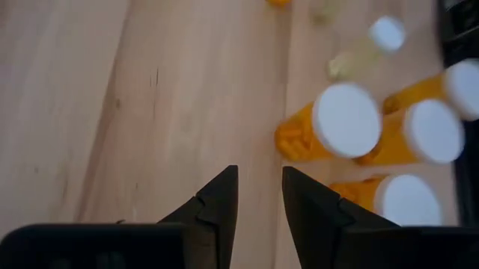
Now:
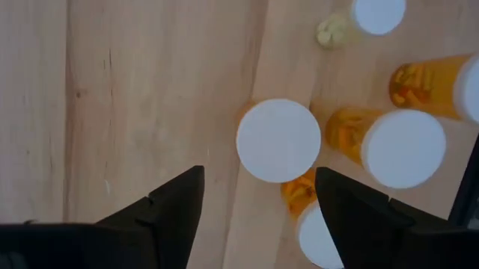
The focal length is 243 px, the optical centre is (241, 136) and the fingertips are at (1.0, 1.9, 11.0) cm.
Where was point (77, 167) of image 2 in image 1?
[100, 186]
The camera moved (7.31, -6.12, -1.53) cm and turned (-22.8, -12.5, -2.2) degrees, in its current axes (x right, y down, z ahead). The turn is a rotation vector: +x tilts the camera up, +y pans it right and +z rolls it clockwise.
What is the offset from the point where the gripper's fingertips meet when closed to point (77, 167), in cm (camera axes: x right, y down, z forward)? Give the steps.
Match in image 1: (100, 186)
Lens distortion: small
Without the rotation = (100, 186) rotated by (22.8, 12.5, 2.2) degrees = (164, 84)
Disparity in x = 164 - 77 = 87 px
Pixels from centre = 164 - 241 = -77 px
Depth = (focal length × move right - pixels from centre × move ahead) / disparity = (243 × 7.31 - (-77) × (-1.53)) / 87 = (1776.33 - 117.81) / 87 = 1658.52 / 87 = 19.1 cm
Right of the camera = (x - centre x) × depth / focal length = (77 - 241) × 19.1 / 243 = -12.9 cm
Down from the camera = (y - centre y) × depth / focal length = (167 - 136) × 19.1 / 243 = 2.4 cm
Offset = (right, down, depth) - fingertips = (-12.9, 2.4, 19.1) - (1.0, 1.9, 11.0) = (-13.9, 0.5, 8.1) cm
Would closing now pinch that exact spot? no
